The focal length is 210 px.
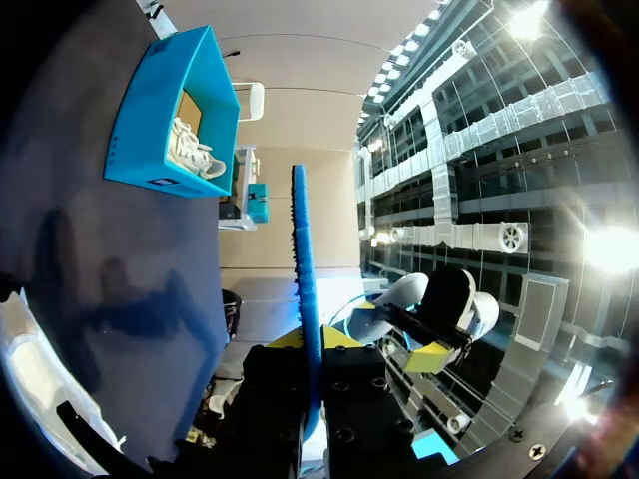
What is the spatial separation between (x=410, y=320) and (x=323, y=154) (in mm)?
2603

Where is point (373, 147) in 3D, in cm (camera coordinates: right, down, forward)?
(183.0, -316.3, 616.5)

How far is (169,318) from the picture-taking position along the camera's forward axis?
16.26 inches

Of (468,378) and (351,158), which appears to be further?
(468,378)

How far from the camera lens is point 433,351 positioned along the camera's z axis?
0.476 feet

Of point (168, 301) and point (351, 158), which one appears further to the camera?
point (351, 158)

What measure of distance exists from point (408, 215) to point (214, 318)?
5484 millimetres

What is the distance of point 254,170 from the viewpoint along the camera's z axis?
6.549ft

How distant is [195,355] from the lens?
52.4cm

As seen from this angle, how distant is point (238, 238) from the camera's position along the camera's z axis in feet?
7.297

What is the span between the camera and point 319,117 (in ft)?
7.063

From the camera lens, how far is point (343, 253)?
93.76 inches

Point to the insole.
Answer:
[305, 300]

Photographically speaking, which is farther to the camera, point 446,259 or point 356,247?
point 446,259

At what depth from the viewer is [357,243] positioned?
2.424 meters

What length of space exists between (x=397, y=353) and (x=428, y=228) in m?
3.853

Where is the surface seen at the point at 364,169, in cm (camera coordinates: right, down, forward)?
(159.0, -253.3, 664.2)

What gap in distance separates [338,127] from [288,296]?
2.070 metres
